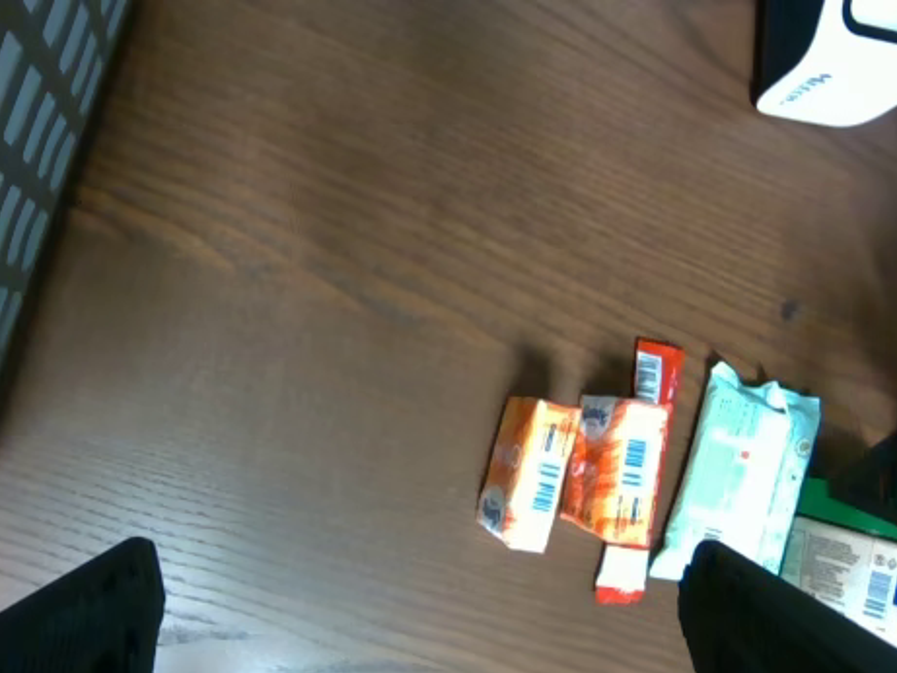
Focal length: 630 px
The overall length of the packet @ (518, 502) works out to 0.074 m.
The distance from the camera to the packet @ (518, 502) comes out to 0.312 m.
